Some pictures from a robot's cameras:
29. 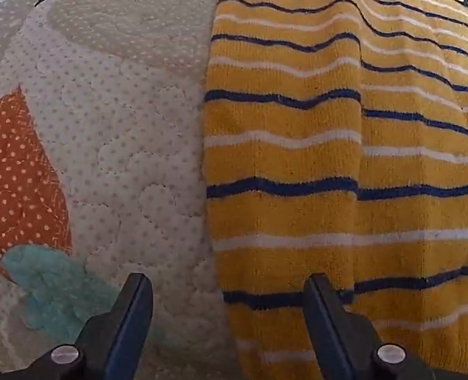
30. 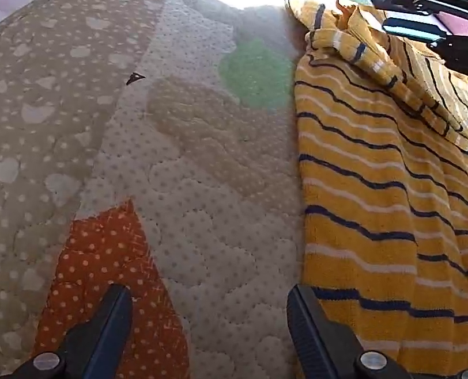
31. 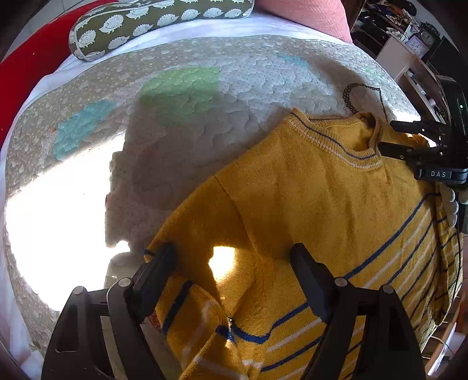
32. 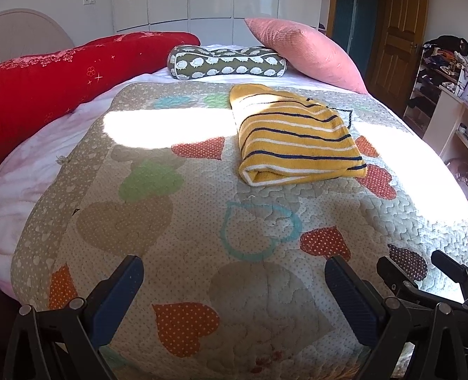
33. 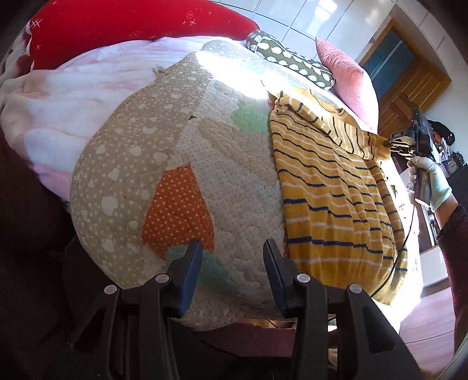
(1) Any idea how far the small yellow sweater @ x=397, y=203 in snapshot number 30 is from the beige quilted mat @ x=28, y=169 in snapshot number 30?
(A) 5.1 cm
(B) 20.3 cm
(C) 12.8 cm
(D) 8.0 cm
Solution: (B) 20.3 cm
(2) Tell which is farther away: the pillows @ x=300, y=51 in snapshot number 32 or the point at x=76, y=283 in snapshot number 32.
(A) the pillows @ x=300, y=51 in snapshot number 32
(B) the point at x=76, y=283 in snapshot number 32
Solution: (A) the pillows @ x=300, y=51 in snapshot number 32
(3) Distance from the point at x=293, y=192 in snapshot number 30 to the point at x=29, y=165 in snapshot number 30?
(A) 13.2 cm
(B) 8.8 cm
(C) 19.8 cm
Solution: (A) 13.2 cm
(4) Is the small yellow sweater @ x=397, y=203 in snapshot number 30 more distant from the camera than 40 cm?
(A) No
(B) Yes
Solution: (A) No
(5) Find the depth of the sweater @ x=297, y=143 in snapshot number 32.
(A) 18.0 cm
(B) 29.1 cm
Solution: (B) 29.1 cm
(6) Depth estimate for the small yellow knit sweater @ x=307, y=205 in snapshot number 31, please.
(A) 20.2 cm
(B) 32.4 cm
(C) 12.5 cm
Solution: (C) 12.5 cm
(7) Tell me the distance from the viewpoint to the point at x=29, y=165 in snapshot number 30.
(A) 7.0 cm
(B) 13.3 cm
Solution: (B) 13.3 cm
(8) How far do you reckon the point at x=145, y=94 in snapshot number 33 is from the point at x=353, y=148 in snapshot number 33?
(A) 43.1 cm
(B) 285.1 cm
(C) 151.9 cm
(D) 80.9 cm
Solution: (A) 43.1 cm
